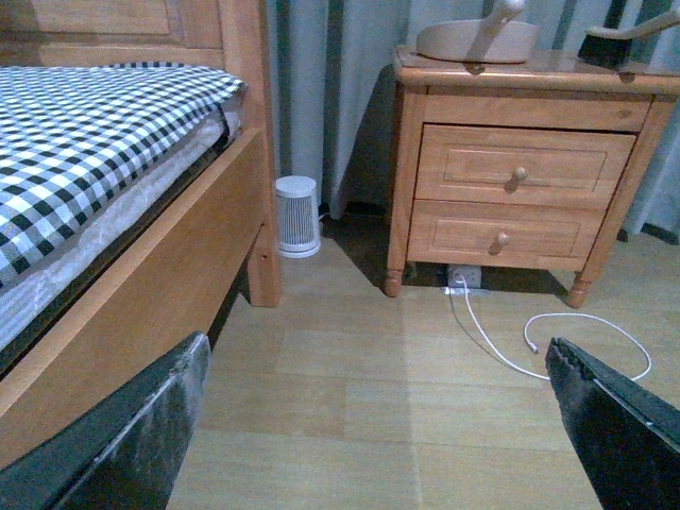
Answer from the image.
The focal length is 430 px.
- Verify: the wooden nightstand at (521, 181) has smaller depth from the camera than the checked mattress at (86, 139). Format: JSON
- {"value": false}
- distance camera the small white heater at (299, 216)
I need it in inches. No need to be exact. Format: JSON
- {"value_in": 38}
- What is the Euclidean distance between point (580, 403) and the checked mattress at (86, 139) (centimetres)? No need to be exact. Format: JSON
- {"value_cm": 41}
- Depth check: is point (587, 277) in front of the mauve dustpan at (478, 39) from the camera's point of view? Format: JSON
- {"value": false}
